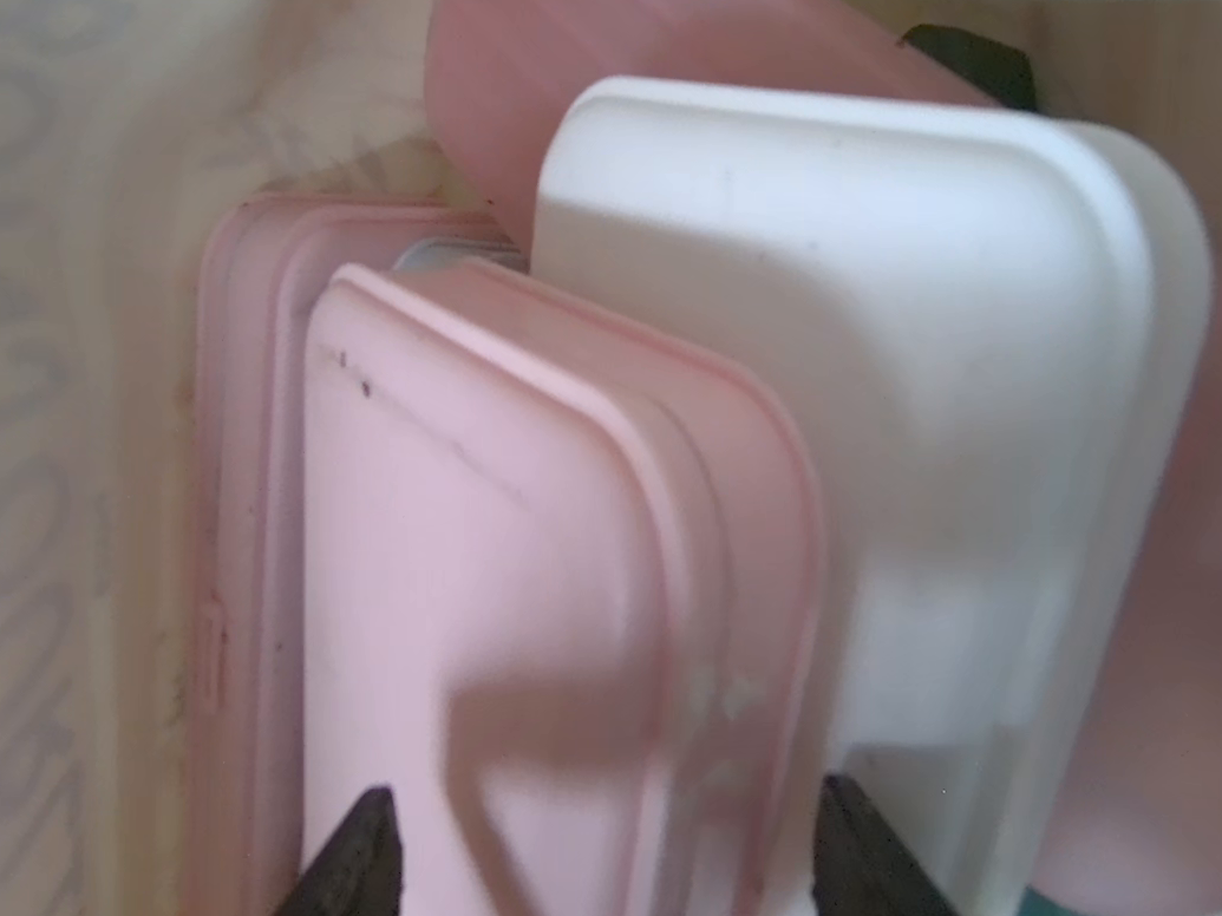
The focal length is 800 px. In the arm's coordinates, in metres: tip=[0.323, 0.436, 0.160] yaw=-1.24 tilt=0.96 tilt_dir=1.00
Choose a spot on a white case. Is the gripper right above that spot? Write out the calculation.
White case: at (855, 362)
Going straight down, the gripper lands at: (590, 809)
Offset right in the image ≈ 0.035 m
Offset up in the image ≈ 0.046 m
Image right, in the arm's axes = (cos(yaw), sin(yaw)) = (cos(-1.24), sin(-1.24)) = (0.325, -0.946)
Image up, in the arm's axes = (-sin(yaw), cos(yaw)) = (0.946, 0.325)
Move = offset right · image right + offset up · image up = 0.035 · (0.325, -0.946) + 0.046 · (0.946, 0.325) = (0.055, -0.018) m
Goal = tip + move = (0.323, 0.436) + (0.055, -0.018) = (0.378, 0.418) m
Length of the move = √(0.055² + (-0.018)²) = 0.058 m
Lined up (within 0.02 m)? 0.058 ≥ 0.02, so no
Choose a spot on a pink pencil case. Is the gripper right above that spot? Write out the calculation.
Pink pencil case: at (524, 547)
Going straight down, the gripper lands at: (590, 809)
Offset right in the image ≈ 0.008 m (as if seen from straight overhead; perspective puts the point's pixel left of the landing spot)
Offset up in the image ≈ 0.028 m
Image right, in the arm's axes = (cos(yaw), sin(yaw)) = (cos(-1.24), sin(-1.24)) = (0.325, -0.946)
Image up, in the arm's axes = (-sin(yaw), cos(yaw)) = (0.946, 0.325)
Move = offset right · image right + offset up · image up = 0.008 · (0.325, -0.946) + 0.028 · (0.946, 0.325) = (0.029, 0.002) m
Goal = tip + move = (0.323, 0.436) + (0.029, 0.002) = (0.352, 0.438) m
Length of the move = √(0.029² + 0.002²) = 0.029 m
Lined up (within 0.02 m)? 0.029 ≥ 0.02, so no
